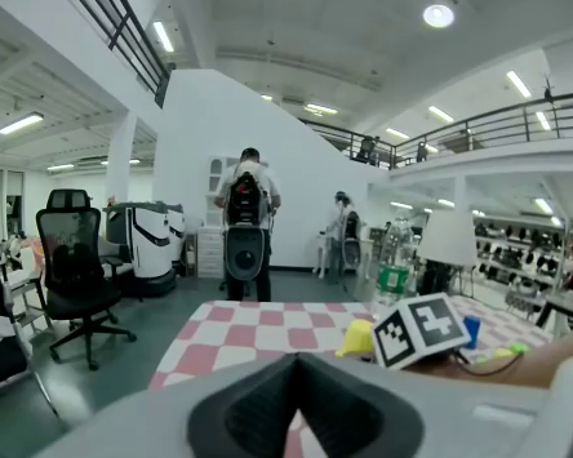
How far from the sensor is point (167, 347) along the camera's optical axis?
1.087m

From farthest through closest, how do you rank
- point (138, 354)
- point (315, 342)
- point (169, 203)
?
point (169, 203), point (138, 354), point (315, 342)

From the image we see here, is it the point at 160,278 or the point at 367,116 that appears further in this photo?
the point at 367,116

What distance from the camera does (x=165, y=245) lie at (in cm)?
201.4

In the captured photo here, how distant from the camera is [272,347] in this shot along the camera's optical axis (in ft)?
1.104

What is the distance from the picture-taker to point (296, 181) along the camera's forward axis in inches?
124.48

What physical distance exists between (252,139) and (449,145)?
4209 millimetres

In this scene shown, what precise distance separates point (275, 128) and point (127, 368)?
134.10 inches

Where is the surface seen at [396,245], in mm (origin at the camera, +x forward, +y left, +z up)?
(466, -289, -38)

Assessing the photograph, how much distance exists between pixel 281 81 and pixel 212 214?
5481 millimetres

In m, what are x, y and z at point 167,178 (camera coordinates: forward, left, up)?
(2.790, 1.856, 0.830)

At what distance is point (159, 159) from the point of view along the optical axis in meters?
2.767

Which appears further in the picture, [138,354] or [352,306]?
[138,354]

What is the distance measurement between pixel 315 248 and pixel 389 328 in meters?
3.123

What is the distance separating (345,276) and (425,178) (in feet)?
9.629

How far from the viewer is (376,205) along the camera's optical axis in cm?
599.1

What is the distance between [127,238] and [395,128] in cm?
844.6

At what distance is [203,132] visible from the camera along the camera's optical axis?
111.03 inches

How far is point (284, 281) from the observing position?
2753 mm

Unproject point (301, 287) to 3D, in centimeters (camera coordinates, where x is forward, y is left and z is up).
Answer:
(259.2, -20.7, -80.2)

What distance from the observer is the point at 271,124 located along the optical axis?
3.016 metres

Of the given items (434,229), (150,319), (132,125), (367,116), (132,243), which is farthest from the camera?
(367,116)

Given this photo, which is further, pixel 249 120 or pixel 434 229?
pixel 249 120
